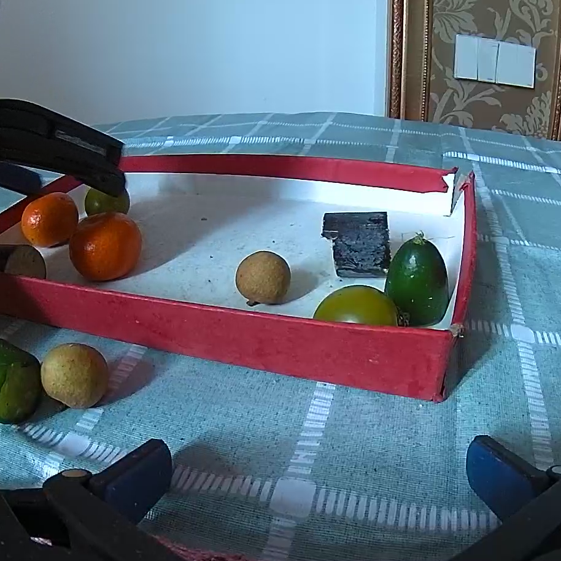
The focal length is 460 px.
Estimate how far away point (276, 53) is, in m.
0.80
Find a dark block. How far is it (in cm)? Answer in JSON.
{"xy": [358, 243], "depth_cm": 22.9}
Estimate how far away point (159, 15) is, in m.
0.72
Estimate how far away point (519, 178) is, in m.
0.41
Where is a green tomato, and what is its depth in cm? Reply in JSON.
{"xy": [355, 307], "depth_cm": 17.8}
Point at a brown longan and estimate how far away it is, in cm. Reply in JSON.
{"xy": [73, 375], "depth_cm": 16.1}
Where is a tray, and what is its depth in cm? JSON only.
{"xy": [262, 344], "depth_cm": 17.8}
